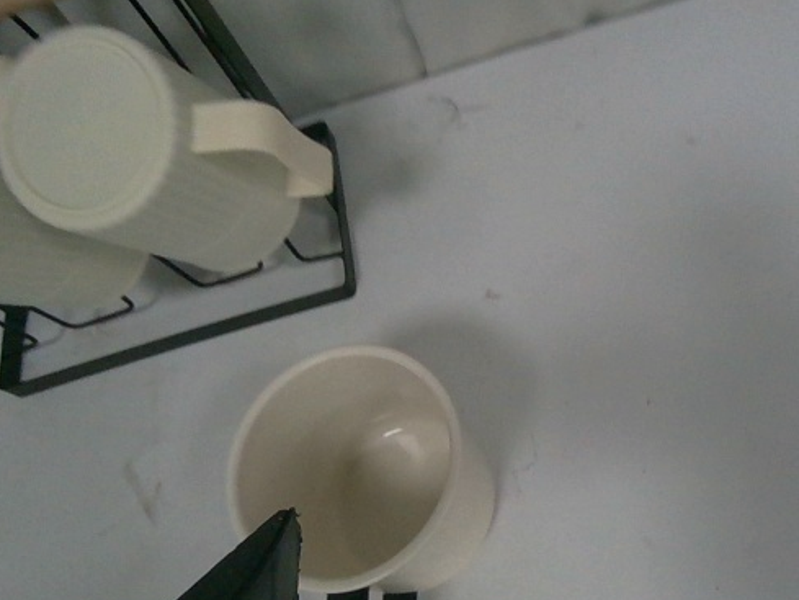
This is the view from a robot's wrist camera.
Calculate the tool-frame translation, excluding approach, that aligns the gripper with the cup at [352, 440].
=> 7.7 cm left, then 12.9 cm down
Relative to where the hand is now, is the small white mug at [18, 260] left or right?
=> left
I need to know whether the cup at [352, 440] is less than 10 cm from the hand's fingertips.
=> no
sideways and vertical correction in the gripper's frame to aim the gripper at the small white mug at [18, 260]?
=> 19.7 cm left, then 2.3 cm down
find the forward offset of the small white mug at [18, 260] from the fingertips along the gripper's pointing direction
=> 17.1 cm
